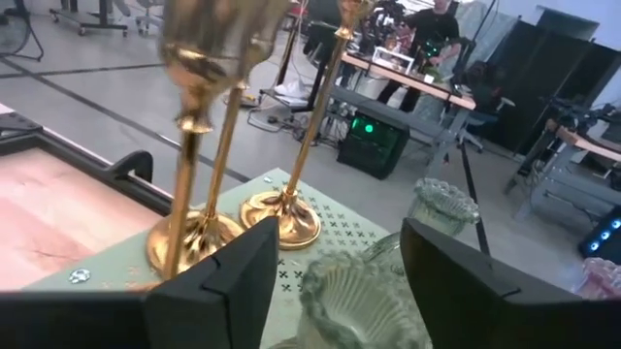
Where is the gold candlestick holder at pixel (278,204) left-right relative to the gripper fingers, and how far? Close to 37 mm left.
By how much should the gripper move forward to bring its tips level with the gold candlestick holder at pixel (278,204)? Approx. 132 mm.
